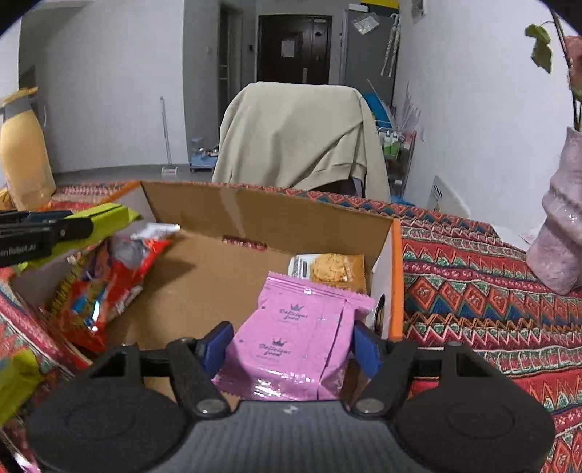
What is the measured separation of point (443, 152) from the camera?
104.8 cm

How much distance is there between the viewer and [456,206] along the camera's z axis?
885mm

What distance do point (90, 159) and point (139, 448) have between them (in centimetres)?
375.6

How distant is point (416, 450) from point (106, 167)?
3631 mm

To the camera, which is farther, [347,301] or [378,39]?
[378,39]

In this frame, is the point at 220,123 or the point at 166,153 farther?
the point at 220,123

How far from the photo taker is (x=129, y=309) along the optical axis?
8.77 inches

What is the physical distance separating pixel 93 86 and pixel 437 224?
11.456ft

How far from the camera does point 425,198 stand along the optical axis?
125.8 cm

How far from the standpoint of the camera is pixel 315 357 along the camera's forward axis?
0.112m

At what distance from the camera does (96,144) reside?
2.377 m

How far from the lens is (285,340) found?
12.0cm

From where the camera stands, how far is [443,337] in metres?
0.214

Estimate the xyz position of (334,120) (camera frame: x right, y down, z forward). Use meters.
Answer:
(0.140, -0.477, 0.809)

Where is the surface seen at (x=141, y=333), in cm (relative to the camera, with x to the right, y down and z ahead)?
(-13.1, 6.2, 20.4)

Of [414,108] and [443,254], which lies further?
[414,108]

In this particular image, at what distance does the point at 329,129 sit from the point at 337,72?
3703mm

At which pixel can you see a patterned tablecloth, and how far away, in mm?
(473, 291), 262 mm
